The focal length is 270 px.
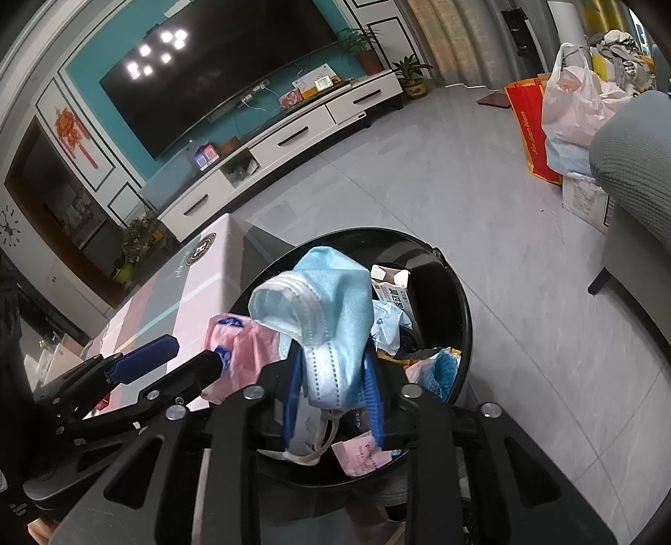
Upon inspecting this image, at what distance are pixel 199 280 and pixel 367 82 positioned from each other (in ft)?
6.029

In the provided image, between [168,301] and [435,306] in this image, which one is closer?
[435,306]

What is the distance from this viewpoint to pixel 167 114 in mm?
1413

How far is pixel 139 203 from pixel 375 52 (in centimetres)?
226.6

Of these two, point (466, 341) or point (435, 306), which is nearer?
point (466, 341)

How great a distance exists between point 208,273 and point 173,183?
1.703 metres

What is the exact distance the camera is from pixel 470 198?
0.808 metres

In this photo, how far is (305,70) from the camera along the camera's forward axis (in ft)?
5.194

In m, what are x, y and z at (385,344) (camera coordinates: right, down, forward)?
(0.048, 0.070, 0.247)

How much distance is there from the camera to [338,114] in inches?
63.68

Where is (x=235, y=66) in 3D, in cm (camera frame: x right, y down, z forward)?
(-71.9, -148.8, 138.5)

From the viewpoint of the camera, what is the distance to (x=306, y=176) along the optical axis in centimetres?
158.4

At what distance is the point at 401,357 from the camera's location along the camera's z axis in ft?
0.820

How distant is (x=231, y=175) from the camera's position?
1686mm

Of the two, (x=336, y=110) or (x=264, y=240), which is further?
(x=336, y=110)

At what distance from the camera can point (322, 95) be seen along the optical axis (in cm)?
153.4

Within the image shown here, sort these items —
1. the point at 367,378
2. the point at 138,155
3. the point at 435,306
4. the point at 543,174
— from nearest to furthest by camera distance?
the point at 367,378 < the point at 435,306 < the point at 543,174 < the point at 138,155

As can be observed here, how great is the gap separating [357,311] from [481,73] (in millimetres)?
2268

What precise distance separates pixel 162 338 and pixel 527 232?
0.828 meters

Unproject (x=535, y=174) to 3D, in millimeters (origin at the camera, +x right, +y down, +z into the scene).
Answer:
(720, -356, 707)

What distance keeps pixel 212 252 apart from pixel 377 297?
290 mm

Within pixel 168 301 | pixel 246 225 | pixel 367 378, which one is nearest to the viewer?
pixel 367 378

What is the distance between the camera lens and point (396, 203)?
38.84 inches
